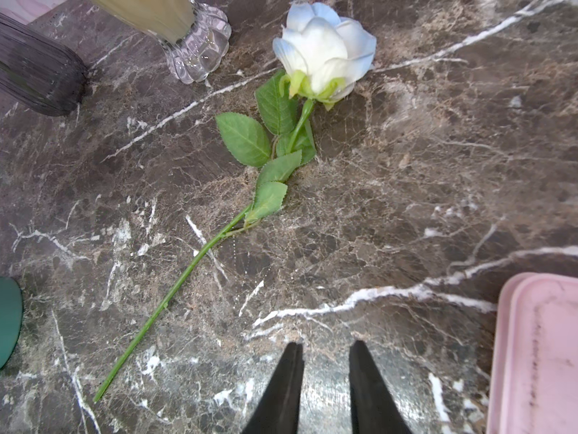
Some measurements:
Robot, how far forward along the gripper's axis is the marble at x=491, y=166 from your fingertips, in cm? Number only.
10.9
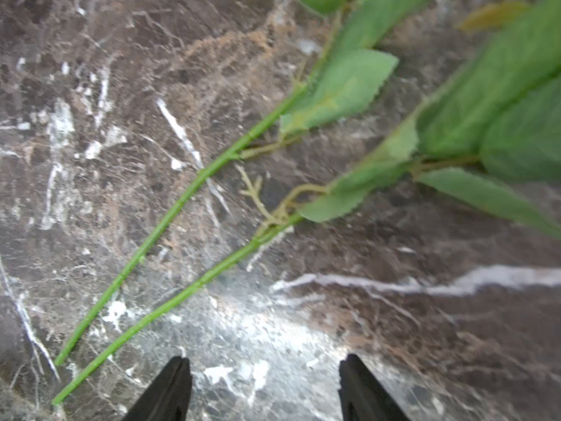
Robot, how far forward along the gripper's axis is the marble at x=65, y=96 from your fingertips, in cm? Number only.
16.5
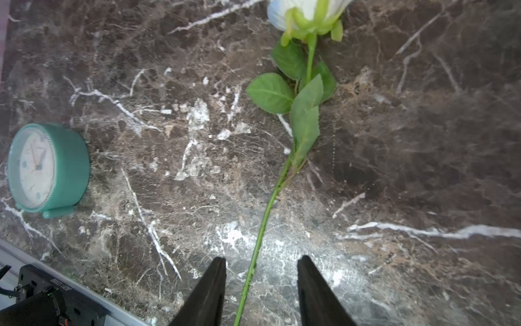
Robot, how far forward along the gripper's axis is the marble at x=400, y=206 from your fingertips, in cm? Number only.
7.3
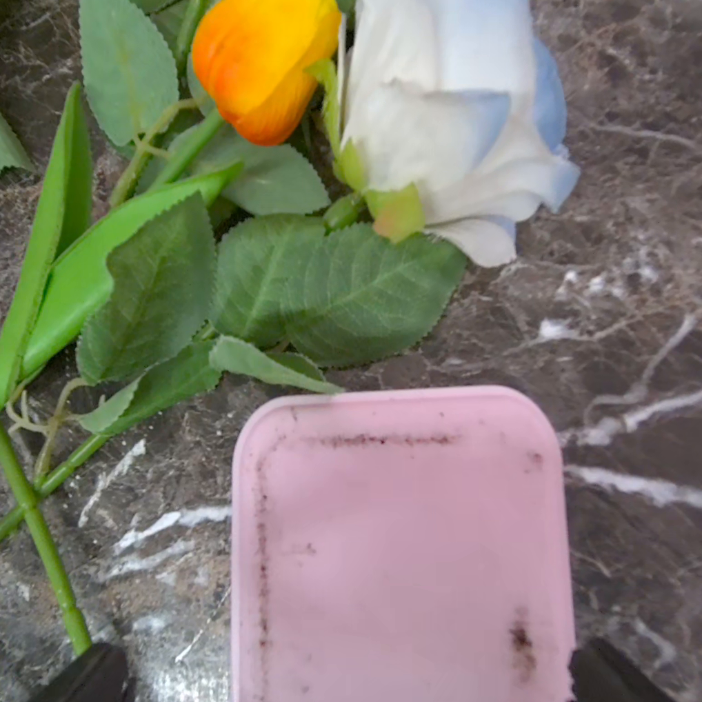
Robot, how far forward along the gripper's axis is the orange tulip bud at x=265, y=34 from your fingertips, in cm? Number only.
9.6
